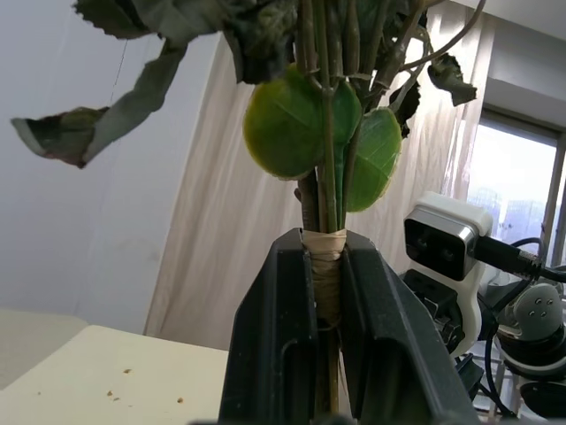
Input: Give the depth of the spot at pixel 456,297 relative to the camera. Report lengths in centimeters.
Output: Around 21.8 centimeters.
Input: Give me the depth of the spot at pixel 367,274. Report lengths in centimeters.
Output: Approximately 7.3 centimeters.
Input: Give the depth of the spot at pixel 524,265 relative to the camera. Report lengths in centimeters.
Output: It's roughly 18.8 centimeters from the lens.
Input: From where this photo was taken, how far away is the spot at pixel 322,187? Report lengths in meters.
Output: It's 0.080 meters away.
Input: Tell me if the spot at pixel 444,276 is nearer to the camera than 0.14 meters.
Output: No.
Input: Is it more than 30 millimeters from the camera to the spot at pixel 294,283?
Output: Yes.
